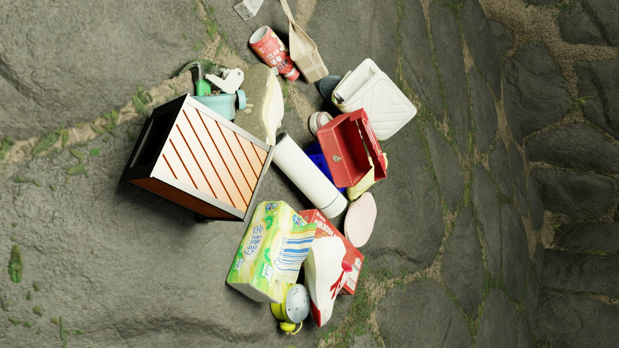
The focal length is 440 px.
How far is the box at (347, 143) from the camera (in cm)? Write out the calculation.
Edges: (350, 112), (376, 180)
Real span parallel to the image plane ≈ 17.3 cm
Span in the image = √((376 − 350)² + (180 − 112)²) = 73 px
Depth = focal length × real span ÷ span in the image = 440 × 17.3 ÷ 73 = 104.3 cm
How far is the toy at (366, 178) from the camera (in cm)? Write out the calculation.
Edges: (384, 152), (349, 199)
Real span parallel to the image plane ≈ 16.4 cm
Span in the image = √((384 − 349)² + (199 − 152)²) = 59 px
Depth = focal length × real span ÷ span in the image = 440 × 16.4 ÷ 59 = 122.3 cm
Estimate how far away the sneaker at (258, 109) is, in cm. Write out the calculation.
Edges: (267, 65), (254, 136)
Real span parallel to the image plane ≈ 15.5 cm
Span in the image = √((267 − 254)² + (136 − 65)²) = 72 px
Depth = focal length × real span ÷ span in the image = 440 × 15.5 ÷ 72 = 94.7 cm
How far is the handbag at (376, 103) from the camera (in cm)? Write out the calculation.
Edges: (345, 74), (400, 129)
Real span parallel to the image plane ≈ 19.8 cm
Span in the image = √((400 − 345)² + (129 − 74)²) = 78 px
Depth = focal length × real span ÷ span in the image = 440 × 19.8 ÷ 78 = 111.7 cm
